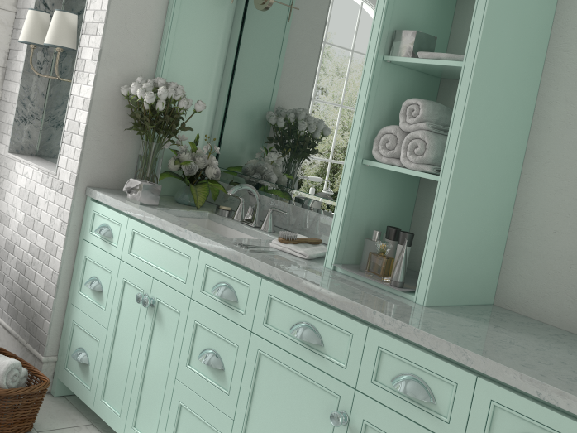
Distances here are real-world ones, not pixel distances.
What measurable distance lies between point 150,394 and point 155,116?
1.39 metres

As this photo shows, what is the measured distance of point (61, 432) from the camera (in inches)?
141

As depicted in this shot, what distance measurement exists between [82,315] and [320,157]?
1473 mm

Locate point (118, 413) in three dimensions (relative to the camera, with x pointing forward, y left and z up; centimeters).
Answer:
(348, 80, -92)

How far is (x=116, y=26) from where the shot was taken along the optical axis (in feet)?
12.3

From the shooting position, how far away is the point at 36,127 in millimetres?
4526

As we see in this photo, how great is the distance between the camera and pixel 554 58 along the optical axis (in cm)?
279

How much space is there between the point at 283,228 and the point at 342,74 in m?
0.83

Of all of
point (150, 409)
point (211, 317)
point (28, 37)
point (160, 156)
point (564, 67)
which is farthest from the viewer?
point (28, 37)

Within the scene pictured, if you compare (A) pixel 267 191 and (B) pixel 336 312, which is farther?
(A) pixel 267 191

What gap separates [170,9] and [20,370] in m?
2.00

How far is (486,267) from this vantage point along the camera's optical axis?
2848 millimetres

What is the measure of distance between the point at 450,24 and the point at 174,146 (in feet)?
5.59

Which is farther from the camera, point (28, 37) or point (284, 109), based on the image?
point (28, 37)

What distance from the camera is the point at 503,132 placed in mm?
2728

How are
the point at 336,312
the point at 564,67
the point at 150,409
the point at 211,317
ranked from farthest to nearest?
the point at 150,409 > the point at 211,317 > the point at 564,67 > the point at 336,312

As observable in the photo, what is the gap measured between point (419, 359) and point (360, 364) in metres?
0.24

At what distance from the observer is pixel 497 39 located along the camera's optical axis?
8.46ft

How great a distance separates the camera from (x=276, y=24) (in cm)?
391

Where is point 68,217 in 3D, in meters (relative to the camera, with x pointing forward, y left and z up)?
(3.82, 1.16, -0.01)

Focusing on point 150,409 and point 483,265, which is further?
point 150,409

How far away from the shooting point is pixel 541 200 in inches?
111

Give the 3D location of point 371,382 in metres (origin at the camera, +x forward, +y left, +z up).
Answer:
(2.43, -0.26, -0.53)
